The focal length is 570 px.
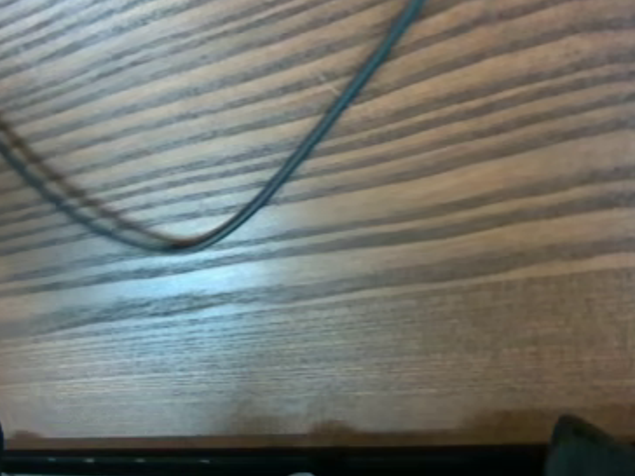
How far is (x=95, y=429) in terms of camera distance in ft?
1.01

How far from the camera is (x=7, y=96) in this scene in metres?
0.21

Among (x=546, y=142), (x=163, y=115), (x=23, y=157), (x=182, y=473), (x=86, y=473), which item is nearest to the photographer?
(x=546, y=142)

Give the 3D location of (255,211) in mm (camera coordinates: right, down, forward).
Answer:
(-24, -10, 212)

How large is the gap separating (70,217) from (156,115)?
0.07 m

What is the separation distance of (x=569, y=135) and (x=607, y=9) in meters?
0.04

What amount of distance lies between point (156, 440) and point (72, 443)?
61 mm

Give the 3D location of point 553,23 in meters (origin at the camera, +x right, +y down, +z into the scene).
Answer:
(0.065, -0.059, 0.160)

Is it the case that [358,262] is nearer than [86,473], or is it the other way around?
[358,262]

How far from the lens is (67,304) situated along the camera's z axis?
0.26 m

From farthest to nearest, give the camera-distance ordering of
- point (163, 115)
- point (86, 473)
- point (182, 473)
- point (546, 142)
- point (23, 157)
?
point (86, 473), point (182, 473), point (23, 157), point (163, 115), point (546, 142)

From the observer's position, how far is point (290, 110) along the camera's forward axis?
0.19m

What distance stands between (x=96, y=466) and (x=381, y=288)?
0.20 m

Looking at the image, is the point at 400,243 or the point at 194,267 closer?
the point at 400,243

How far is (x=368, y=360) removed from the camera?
0.773ft

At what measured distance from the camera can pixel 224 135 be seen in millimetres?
199

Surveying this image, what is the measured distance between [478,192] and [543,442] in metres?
0.12

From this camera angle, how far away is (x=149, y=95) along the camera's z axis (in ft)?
0.65

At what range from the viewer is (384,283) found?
21.5cm

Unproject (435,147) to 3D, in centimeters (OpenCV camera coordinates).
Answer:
(3.7, -2.9, 18.5)

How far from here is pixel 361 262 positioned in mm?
213

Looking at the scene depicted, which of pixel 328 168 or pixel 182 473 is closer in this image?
pixel 328 168

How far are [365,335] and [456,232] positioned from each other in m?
0.06
